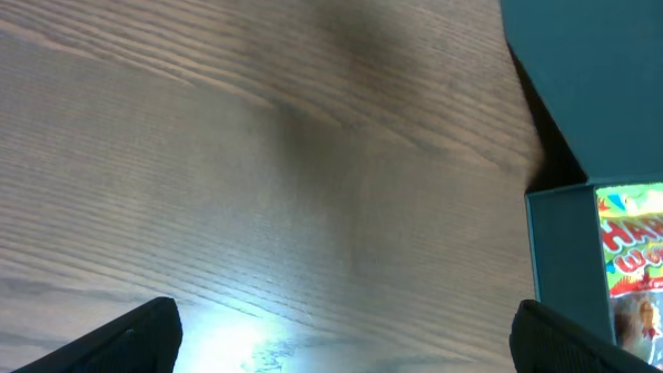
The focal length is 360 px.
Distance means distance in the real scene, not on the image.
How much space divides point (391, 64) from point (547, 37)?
177 mm

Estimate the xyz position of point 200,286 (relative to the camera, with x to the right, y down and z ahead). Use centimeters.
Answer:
(-11.1, 8.5, 30.8)

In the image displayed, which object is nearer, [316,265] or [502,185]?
[316,265]

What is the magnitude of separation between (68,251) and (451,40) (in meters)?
0.397

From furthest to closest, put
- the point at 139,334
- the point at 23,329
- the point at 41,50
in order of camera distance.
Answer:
the point at 41,50 → the point at 23,329 → the point at 139,334

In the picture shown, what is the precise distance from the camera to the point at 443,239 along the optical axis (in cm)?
33.6

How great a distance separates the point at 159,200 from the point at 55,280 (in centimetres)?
10.1

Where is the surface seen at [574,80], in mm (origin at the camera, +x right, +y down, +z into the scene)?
(256, -112, 370)

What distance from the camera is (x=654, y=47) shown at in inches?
15.20

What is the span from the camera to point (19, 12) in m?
0.318

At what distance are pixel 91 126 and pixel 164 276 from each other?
0.143 m

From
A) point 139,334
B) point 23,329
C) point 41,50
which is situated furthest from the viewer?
point 41,50

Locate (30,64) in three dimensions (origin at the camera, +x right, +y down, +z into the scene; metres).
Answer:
(-0.256, -0.104, 0.314)

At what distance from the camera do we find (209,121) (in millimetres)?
325

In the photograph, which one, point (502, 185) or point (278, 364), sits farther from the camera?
point (502, 185)

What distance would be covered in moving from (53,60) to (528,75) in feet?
1.463

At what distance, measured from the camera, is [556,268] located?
1.036 feet

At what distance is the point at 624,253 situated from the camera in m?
0.300

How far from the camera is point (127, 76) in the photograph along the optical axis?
0.322 metres

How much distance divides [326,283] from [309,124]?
5.70 inches

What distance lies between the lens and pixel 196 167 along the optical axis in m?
0.319

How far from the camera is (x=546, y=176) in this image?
35.6cm

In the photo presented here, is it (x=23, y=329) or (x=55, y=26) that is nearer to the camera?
(x=23, y=329)
